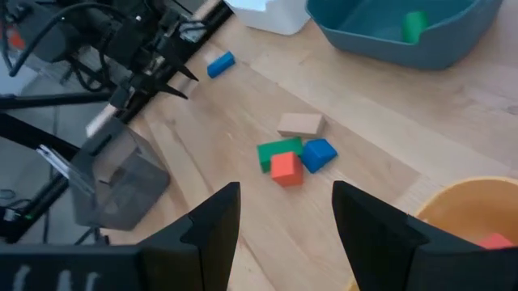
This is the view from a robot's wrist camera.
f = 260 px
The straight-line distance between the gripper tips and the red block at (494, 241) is 0.156 meters.
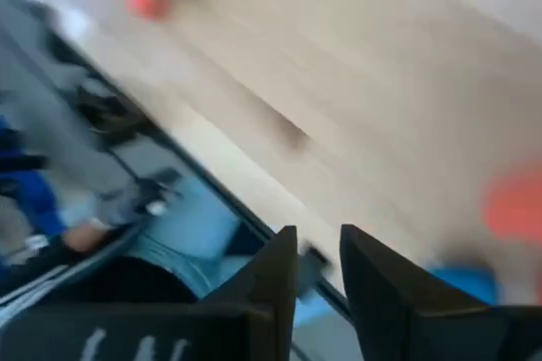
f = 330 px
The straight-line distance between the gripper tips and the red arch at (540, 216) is 0.106 meters.
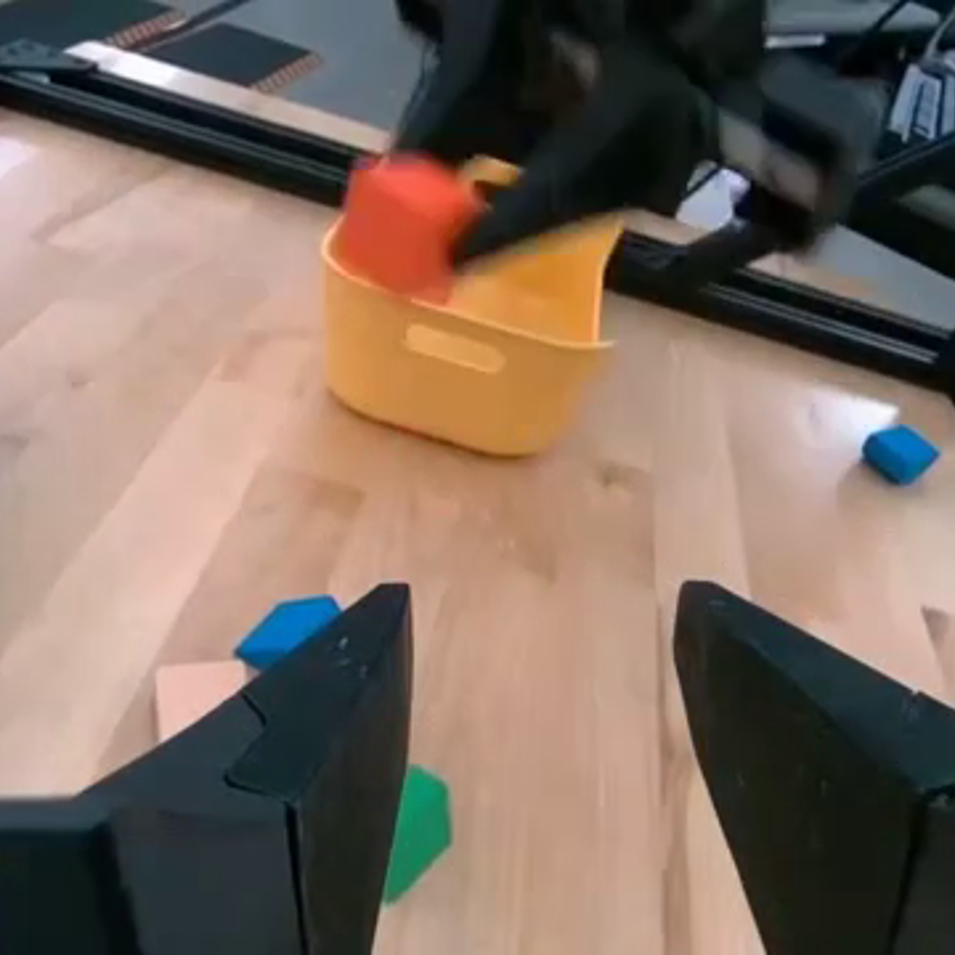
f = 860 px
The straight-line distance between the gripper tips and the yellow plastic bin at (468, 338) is 0.282 meters.
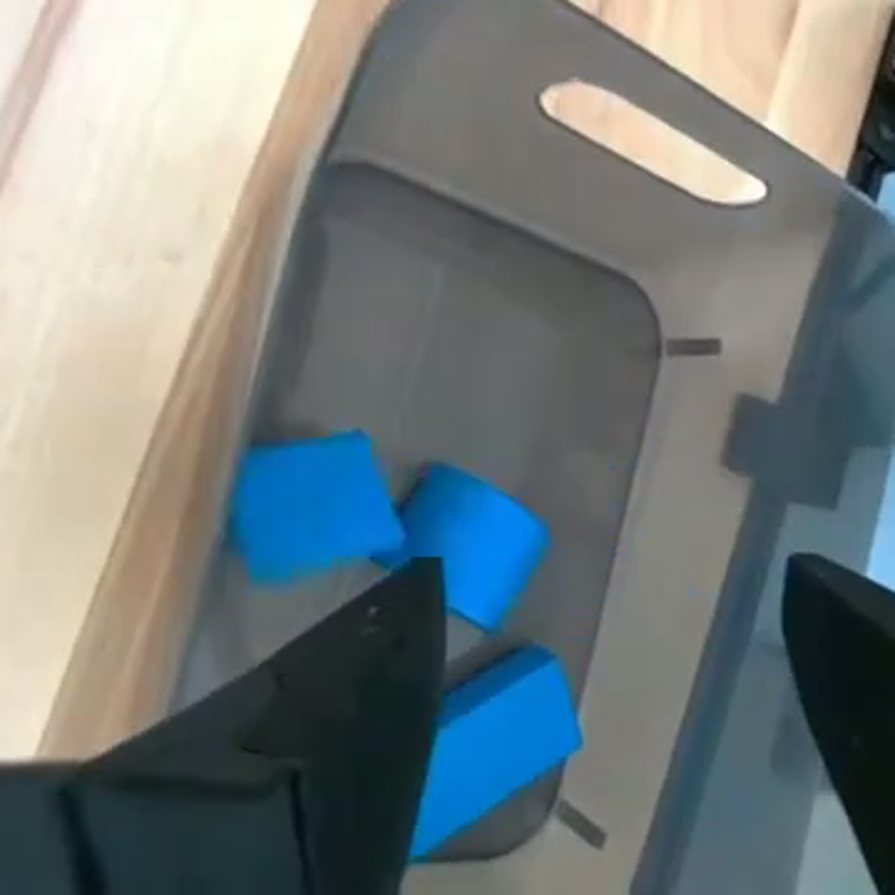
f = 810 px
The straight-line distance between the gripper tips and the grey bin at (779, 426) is 0.181 meters.
